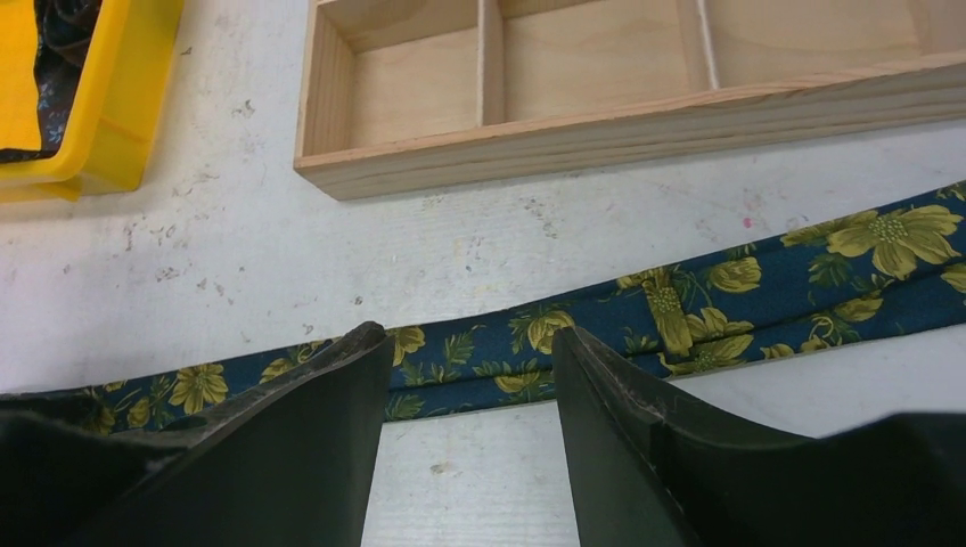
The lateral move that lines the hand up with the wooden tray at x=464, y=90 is 0.006 meters left.
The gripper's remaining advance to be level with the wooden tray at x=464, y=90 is 0.209 meters.
